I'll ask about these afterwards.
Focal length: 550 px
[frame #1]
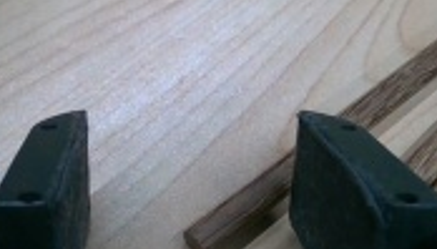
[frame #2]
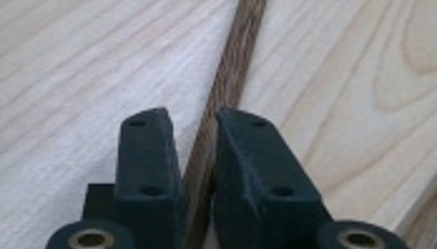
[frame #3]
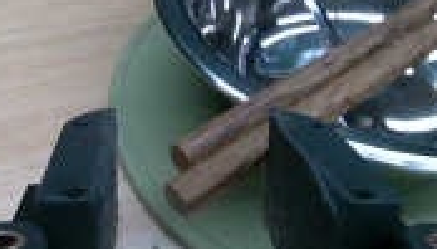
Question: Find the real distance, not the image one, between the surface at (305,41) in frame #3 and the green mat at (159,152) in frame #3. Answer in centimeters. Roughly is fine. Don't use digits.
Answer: seven centimetres

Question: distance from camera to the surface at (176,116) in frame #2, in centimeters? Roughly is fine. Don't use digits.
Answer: twelve centimetres

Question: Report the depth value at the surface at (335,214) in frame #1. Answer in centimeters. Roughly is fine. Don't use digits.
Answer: eight centimetres

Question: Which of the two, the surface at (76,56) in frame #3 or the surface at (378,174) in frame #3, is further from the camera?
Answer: the surface at (76,56) in frame #3

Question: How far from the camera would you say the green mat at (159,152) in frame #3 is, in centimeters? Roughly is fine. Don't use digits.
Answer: seventeen centimetres

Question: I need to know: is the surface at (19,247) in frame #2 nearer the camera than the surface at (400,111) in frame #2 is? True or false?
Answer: true

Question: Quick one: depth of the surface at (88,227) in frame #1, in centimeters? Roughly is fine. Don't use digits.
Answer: eleven centimetres

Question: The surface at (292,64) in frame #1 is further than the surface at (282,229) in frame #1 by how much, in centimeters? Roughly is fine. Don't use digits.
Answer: two centimetres

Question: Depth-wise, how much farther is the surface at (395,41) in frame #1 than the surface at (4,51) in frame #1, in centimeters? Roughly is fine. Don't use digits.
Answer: two centimetres

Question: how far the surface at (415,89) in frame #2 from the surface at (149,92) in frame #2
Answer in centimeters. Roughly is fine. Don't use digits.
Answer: six centimetres

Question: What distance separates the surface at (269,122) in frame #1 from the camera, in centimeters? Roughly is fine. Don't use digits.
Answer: thirteen centimetres

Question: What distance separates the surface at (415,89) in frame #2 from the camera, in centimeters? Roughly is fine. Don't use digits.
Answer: fourteen centimetres

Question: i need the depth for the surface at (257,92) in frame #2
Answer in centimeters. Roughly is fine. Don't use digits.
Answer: thirteen centimetres

